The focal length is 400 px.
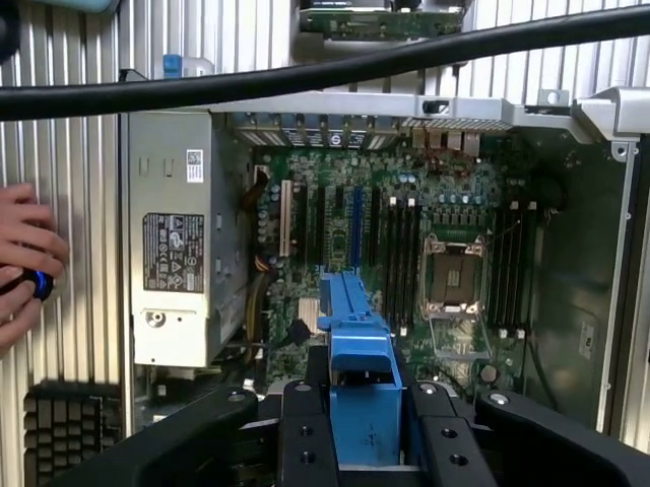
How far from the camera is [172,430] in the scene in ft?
0.285

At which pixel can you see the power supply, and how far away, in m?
(174, 264), 0.325 m

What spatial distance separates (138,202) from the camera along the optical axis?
1.050 ft

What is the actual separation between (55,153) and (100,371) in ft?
0.926

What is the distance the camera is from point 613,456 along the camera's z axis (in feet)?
0.260

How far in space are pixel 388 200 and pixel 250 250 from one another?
16.8cm

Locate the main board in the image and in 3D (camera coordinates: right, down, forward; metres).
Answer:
(447, 245), at (0.142, -0.003, 0.463)

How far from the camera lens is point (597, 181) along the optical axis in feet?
1.138

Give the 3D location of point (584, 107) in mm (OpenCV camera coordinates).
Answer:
(201, -109, 305)

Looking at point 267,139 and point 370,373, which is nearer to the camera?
point 370,373

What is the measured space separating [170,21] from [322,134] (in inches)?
10.00

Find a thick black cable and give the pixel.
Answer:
(306, 71)

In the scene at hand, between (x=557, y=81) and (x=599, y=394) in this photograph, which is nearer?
(x=599, y=394)

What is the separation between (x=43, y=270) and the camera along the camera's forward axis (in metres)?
0.452

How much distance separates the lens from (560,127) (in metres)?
0.319

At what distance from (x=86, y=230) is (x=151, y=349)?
250 millimetres

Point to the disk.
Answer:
(355, 325)

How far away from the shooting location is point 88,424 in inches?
19.05

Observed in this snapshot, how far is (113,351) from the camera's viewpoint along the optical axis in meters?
0.513

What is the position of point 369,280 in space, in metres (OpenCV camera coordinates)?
(0.053, 0.039, 0.474)

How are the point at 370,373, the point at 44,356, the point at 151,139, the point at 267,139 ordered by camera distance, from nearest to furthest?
the point at 370,373, the point at 151,139, the point at 267,139, the point at 44,356
